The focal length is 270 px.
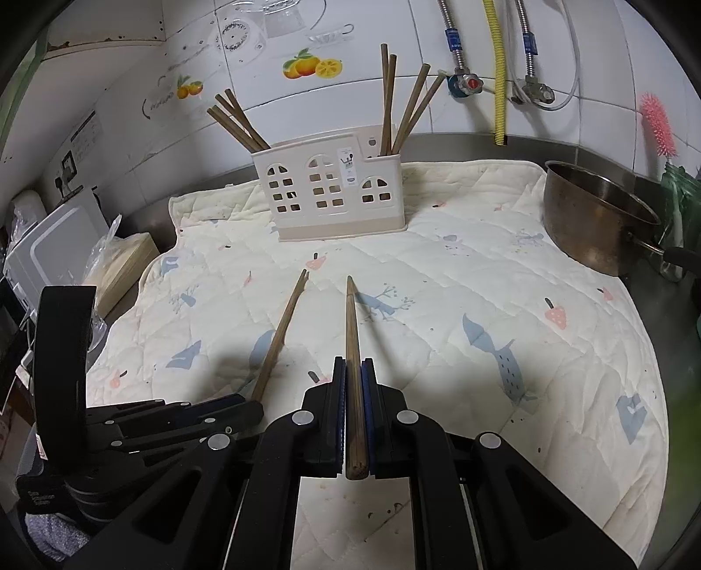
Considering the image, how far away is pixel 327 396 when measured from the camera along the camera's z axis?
93 mm

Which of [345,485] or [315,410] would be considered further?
[345,485]

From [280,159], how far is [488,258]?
0.283 m

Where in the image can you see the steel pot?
(592, 219)

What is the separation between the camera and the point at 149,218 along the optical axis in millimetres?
499

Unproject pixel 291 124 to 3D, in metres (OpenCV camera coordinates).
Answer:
(-0.103, -0.306, 0.397)

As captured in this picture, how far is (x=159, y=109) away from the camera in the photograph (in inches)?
13.79

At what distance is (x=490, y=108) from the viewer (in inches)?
13.21

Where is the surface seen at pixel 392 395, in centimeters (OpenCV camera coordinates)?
(1.6, 3.6, 9.5)

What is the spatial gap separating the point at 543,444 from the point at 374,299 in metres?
0.196

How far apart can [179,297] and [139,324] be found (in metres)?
0.078

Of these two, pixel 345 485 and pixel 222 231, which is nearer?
pixel 345 485

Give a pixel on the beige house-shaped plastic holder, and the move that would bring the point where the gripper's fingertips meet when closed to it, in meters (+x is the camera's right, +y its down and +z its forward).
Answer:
(329,193), offset (-0.028, -0.172, 0.203)

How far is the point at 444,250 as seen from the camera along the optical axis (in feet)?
0.999

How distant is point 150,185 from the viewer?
1.547 ft

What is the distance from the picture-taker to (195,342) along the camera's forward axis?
0.261m

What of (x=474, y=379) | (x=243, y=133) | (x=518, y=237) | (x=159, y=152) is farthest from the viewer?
(x=159, y=152)

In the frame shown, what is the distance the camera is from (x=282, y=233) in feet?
1.277

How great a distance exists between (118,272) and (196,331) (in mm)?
334
